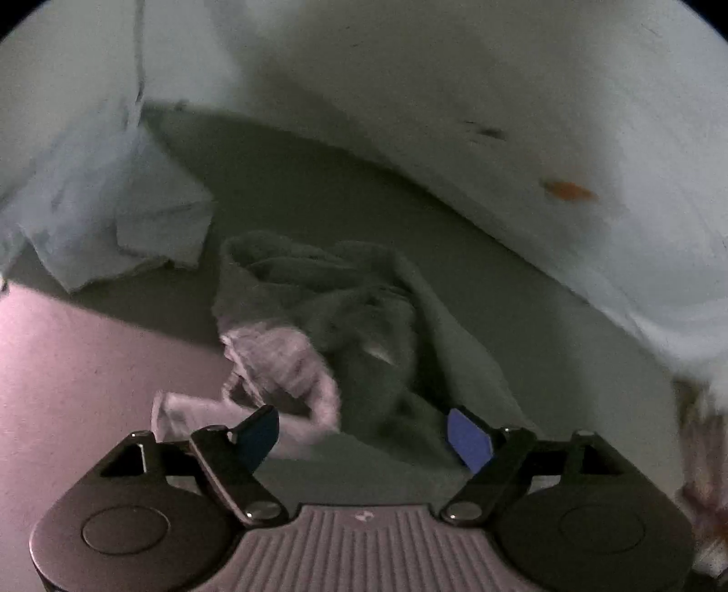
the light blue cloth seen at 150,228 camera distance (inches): 11.3
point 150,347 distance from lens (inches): 10.1
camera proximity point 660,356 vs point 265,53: point 265,53
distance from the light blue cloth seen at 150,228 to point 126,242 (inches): 1.2
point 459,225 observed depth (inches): 20.0
